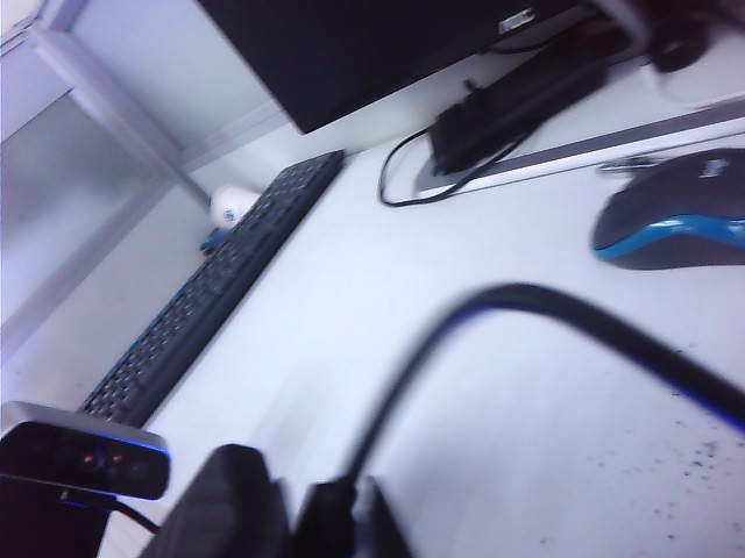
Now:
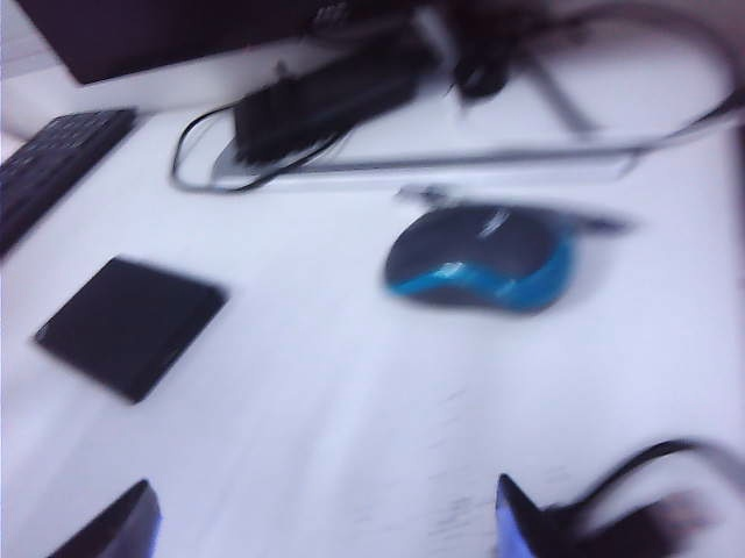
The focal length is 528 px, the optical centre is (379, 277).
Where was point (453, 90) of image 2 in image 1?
[648, 65]
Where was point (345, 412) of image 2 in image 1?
[569, 369]
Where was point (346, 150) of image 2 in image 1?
[539, 142]
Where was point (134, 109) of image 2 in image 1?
[343, 151]
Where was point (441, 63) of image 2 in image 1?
[634, 41]
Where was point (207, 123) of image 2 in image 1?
[407, 148]
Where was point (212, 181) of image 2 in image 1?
[415, 194]
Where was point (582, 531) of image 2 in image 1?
out of view
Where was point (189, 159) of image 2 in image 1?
[393, 181]
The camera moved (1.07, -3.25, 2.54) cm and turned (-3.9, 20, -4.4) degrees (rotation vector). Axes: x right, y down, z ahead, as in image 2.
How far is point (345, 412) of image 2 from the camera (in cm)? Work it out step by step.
In image 1: (569, 369)
Lens distortion: small
Without the rotation = (569, 369) rotated by (3.9, -20, 4.4) degrees = (371, 334)
Disparity in y = 334 − 412 = -78 px
Pixels from centre = 334 − 277 = 57 px
Depth = (focal length × move down − pixels from centre × move ahead) ÷ disparity = (528 × (-3.25) − 57 × 2.54) ÷ (-78) = (-1716 − 144.78) ÷ (-78) = -1860.78 ÷ (-78) = 23.9 cm
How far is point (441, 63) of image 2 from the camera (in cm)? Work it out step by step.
In image 1: (634, 41)
Lens distortion: small
Without the rotation = (634, 41) rotated by (3.9, -20, 4.4) degrees = (454, 35)
Disparity in y = 35 − 63 = -28 px
Pixels from centre = 35 − 277 = -242 px
Depth = (focal length × move down − pixels from centre × move ahead) ÷ disparity = (528 × (-3.25) − (-242) × 2.54) ÷ (-28) = (-1716 − (-614.68)) ÷ (-28) = -1101.32 ÷ (-28) = 39.3 cm
